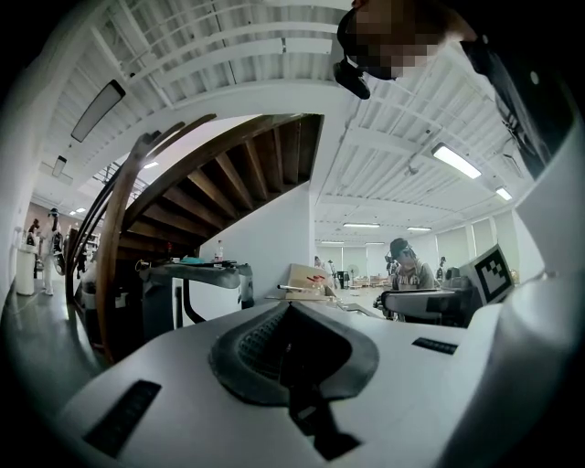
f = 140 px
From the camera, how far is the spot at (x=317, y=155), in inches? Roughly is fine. 58 in
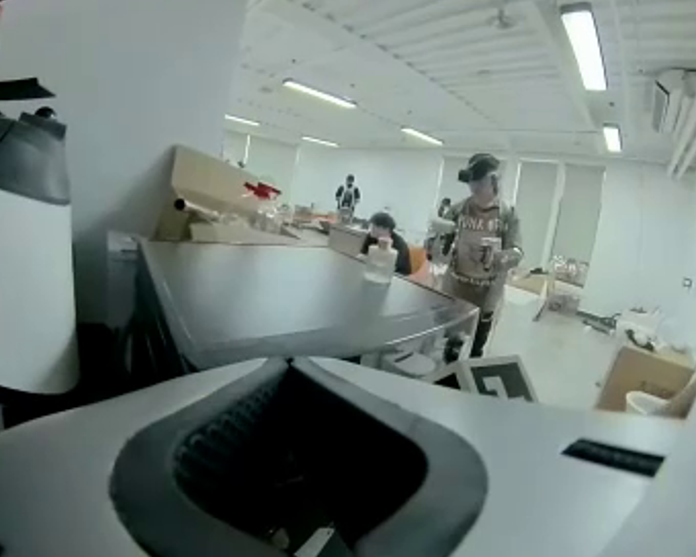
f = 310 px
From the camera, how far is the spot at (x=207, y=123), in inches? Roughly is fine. 56 in
